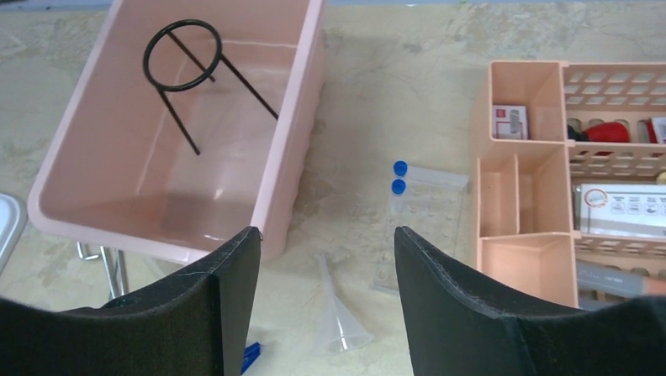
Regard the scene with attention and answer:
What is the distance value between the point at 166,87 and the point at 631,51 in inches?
20.25

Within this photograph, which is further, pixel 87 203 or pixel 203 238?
pixel 203 238

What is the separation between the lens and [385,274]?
387 millimetres

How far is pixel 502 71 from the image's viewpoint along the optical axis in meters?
0.36

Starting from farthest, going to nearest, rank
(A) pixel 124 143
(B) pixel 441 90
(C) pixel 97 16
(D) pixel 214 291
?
1. (C) pixel 97 16
2. (B) pixel 441 90
3. (A) pixel 124 143
4. (D) pixel 214 291

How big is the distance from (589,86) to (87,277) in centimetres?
59.7

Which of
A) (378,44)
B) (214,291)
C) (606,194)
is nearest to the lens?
(214,291)

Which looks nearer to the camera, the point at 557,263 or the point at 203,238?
the point at 557,263

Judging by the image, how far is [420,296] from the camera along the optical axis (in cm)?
10.6

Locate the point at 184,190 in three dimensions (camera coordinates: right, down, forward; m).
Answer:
(-0.182, 0.004, 0.446)

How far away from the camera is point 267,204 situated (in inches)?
10.79

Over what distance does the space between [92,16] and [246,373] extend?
1.893 ft

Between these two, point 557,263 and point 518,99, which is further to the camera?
point 518,99

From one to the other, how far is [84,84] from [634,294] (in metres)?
0.54

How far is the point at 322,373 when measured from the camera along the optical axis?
366mm

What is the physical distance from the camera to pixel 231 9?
40.4cm

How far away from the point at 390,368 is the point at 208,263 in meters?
0.32

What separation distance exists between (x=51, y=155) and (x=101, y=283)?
0.18 meters

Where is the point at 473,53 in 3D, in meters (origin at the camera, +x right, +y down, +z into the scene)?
(0.173, -0.166, 0.454)

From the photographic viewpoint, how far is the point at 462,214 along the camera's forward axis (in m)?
0.39

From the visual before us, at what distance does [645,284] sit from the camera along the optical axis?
1.084 feet

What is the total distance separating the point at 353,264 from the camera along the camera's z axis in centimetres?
39.4

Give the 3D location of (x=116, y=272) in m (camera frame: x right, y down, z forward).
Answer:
(-0.260, 0.101, 0.430)
